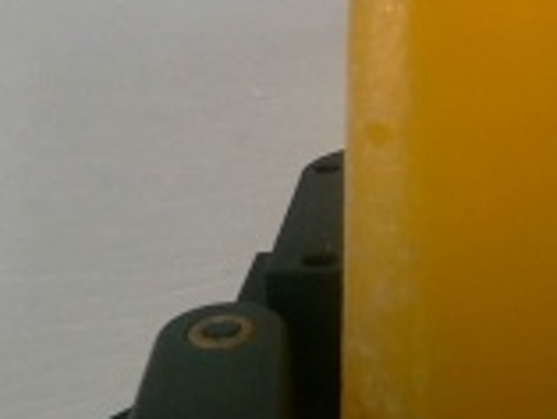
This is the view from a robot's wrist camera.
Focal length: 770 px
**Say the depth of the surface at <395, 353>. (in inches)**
2.7in

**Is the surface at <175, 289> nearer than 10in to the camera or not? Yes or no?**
yes

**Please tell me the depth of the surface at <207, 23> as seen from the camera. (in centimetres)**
14.2cm

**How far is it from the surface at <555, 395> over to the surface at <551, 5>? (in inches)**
1.4in

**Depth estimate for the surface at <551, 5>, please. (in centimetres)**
6.9cm

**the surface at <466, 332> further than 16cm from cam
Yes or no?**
no

